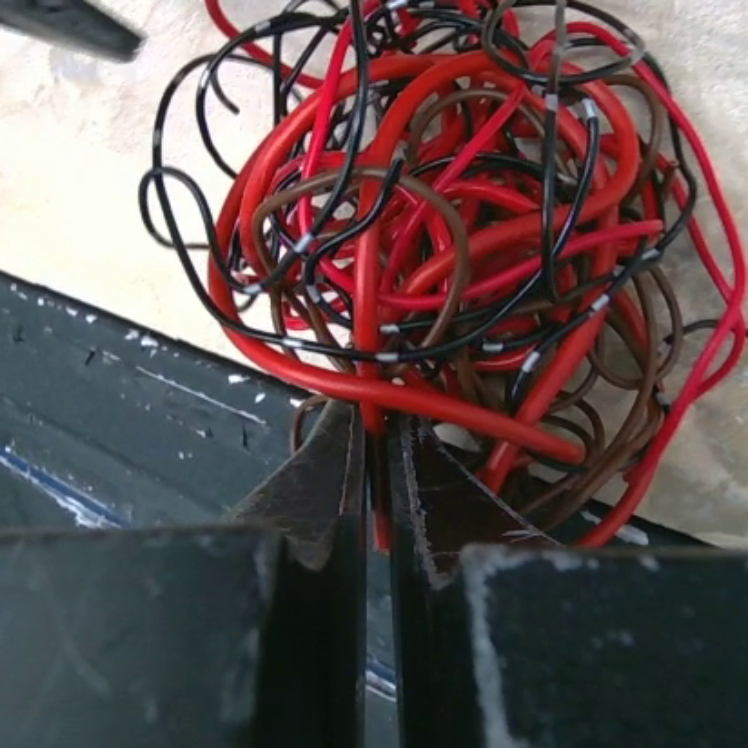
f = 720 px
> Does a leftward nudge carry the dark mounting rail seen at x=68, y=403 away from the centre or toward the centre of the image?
away from the centre
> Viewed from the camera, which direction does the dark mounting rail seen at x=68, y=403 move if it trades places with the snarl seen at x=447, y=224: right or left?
right
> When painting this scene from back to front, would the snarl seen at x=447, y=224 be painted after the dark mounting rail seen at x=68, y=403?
yes
